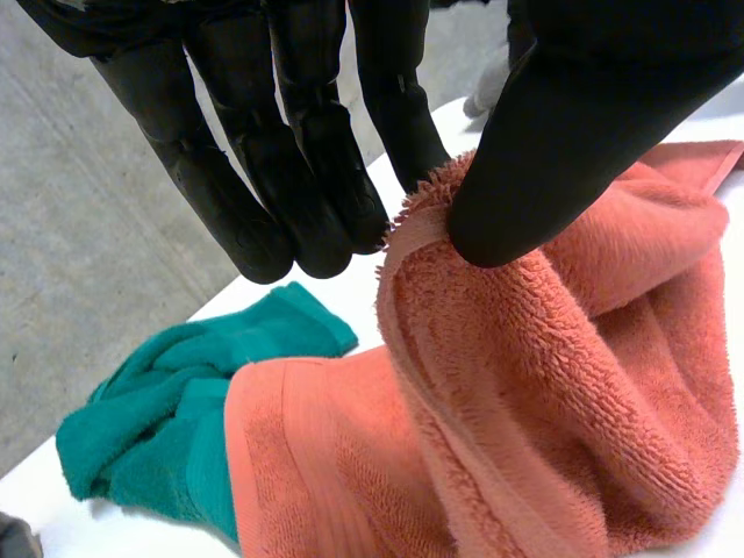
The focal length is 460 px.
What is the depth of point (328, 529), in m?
0.213
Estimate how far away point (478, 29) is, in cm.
103.6
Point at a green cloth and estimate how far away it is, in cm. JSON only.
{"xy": [174, 412], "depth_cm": 37.3}
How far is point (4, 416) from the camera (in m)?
0.519
